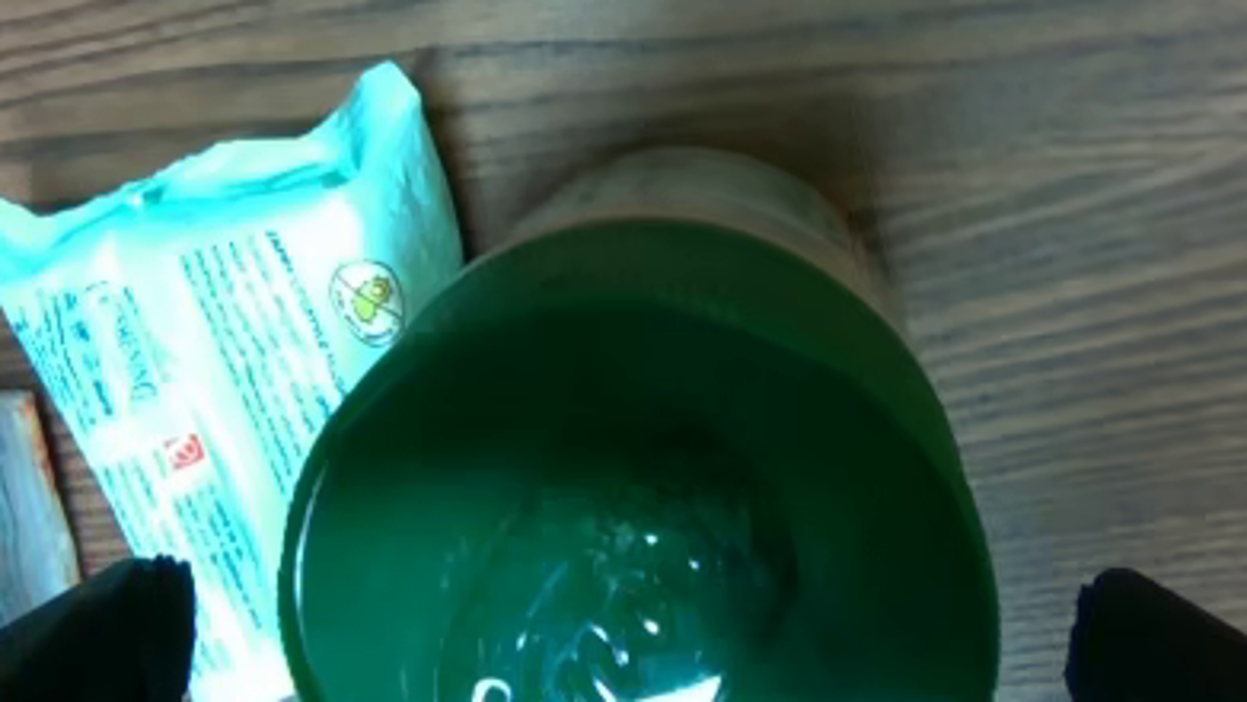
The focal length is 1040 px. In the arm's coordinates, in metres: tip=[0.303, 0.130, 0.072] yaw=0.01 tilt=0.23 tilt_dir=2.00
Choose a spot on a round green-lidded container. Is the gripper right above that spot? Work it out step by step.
Round green-lidded container: at (639, 604)
Spot straight below the gripper: (632, 618)
Offset right in the picture ≈ 0.000 m
Offset up in the picture ≈ 0.003 m
Picture right, in the arm's axes = (cos(yaw), sin(yaw)) = (cos(0.01), sin(0.01)) = (1.000, 0.010)
Picture up, in the arm's axes = (-sin(yaw), cos(yaw)) = (-0.010, 1.000)
Move = offset right · picture right + offset up · picture up = 0.000 · (1.000, 0.010) + 0.003 · (-0.010, 1.000) = (0.000, 0.003) m
Target = tip + move = (0.303, 0.130) + (0.000, 0.003) = (0.303, 0.133) m
Length of the move = √(0.000² + 0.003²) = 0.003 m
Lined up (within 0.02 m)? 0.003 < 0.02, so yes
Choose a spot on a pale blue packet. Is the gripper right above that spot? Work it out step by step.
Pale blue packet: at (215, 291)
Spot straight below the gripper: (632, 618)
Offset right in the picture ≈ -0.069 m
Offset up in the picture ≈ 0.013 m
Picture right, in the arm's axes = (cos(yaw), sin(yaw)) = (cos(0.01), sin(0.01)) = (1.000, 0.010)
Picture up, in the arm's axes = (-sin(yaw), cos(yaw)) = (-0.010, 1.000)
Move = offset right · picture right + offset up · picture up = -0.069 · (1.000, 0.010) + 0.013 · (-0.010, 1.000) = (-0.069, 0.012) m
Target = tip + move = (0.303, 0.130) + (-0.069, 0.012) = (0.234, 0.142) m
Length of the move = √((-0.069)² + 0.012²) = 0.070 m
Lined up (within 0.02 m)? 0.070 ≥ 0.02, so no
